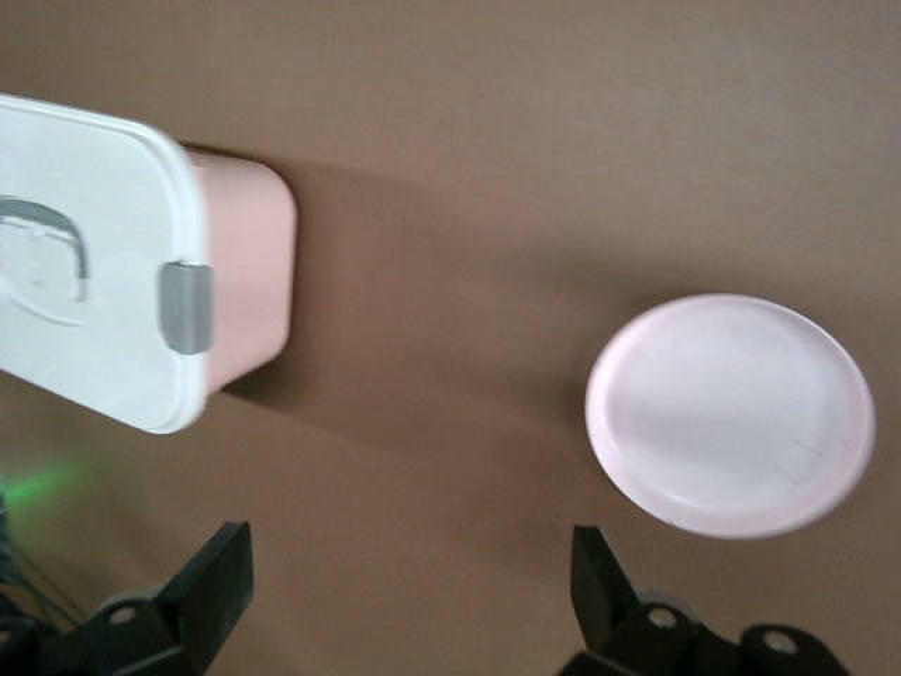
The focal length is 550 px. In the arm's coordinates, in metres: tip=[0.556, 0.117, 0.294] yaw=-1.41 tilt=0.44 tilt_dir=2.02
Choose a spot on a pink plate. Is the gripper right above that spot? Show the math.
Pink plate: pixel (731, 411)
Where the gripper would land: (592, 333)
Error right in the image ~ 0.103 m
Error up in the image ~ -0.051 m
Image right, in the arm's axes = (cos(yaw), sin(yaw)) = (cos(-1.41), sin(-1.41)) = (0.160, -0.987)
Image up, in the arm's axes = (-sin(yaw), cos(yaw)) = (0.987, 0.160)
Move = error right * image right + error up * image up = 0.103 * (0.160, -0.987) + (-0.051) * (0.987, 0.160) = (-0.034, -0.110) m
Target = tip + move = (0.556, 0.117) + (-0.034, -0.110) = (0.522, 0.007) m
Length of the move = sqrt((-0.034)**2 + (-0.110)**2) = 0.115 m
Lined up (within 0.02 m)? 0.115 >= 0.02, so no
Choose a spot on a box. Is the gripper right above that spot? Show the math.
Box: pixel (97, 303)
Where the gripper would land: (592, 333)
Error right in the image ~ -0.352 m
Error up in the image ~ 0.031 m
Image right, in the arm's axes = (cos(yaw), sin(yaw)) = (cos(-1.41), sin(-1.41)) = (0.160, -0.987)
Image up, in the arm's axes = (-sin(yaw), cos(yaw)) = (0.987, 0.160)
Move = error right * image right + error up * image up = -0.352 * (0.160, -0.987) + 0.031 * (0.987, 0.160) = (-0.026, 0.352) m
Target = tip + move = (0.556, 0.117) + (-0.026, 0.352) = (0.530, 0.469) m
Length of the move = sqrt((-0.026)**2 + 0.352**2) = 0.353 m
Lined up (within 0.02 m)? 0.353 >= 0.02, so no
